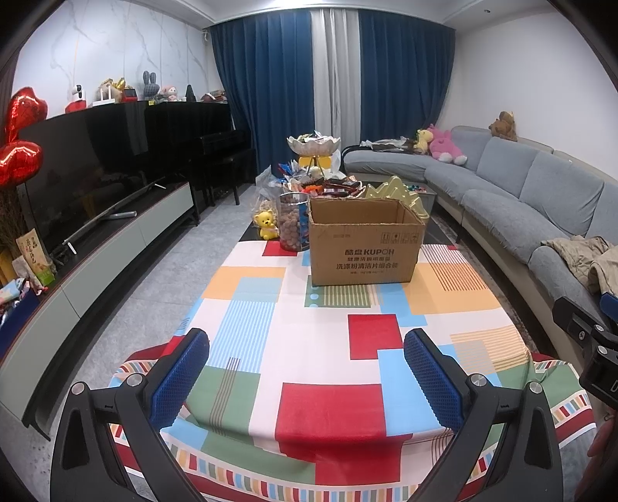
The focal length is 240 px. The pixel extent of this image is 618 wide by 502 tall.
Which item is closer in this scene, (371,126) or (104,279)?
(104,279)

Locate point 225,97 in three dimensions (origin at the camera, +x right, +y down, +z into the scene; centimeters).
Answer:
(-99.6, -204.1, 229.6)

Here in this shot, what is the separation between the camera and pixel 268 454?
0.236m

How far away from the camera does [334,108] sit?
2.325m

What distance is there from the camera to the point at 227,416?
10.98 inches

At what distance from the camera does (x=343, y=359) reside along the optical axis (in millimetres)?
364

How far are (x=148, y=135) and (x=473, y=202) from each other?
238.5 centimetres

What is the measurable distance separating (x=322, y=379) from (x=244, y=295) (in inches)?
10.20

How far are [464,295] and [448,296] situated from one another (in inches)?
1.82

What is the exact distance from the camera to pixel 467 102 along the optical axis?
1937 millimetres

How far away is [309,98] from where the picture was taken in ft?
7.434

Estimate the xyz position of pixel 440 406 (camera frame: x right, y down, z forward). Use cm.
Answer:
(5.1, 5.5, 6.7)

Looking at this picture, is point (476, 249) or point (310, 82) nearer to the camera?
point (476, 249)

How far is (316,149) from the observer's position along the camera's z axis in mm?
737

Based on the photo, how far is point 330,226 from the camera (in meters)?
0.439

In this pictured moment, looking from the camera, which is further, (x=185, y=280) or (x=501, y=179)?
(x=501, y=179)

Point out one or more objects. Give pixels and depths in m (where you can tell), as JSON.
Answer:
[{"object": "two-tier dish", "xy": [313, 145], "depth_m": 0.723}, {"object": "open brown cardboard box", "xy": [365, 241], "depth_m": 0.457}, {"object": "gold mountain-lidded tin", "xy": [402, 193], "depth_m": 0.594}, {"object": "colourful checked tablecloth", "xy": [321, 340], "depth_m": 0.401}, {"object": "TV", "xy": [88, 166]}]

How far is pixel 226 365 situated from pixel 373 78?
9.999 feet
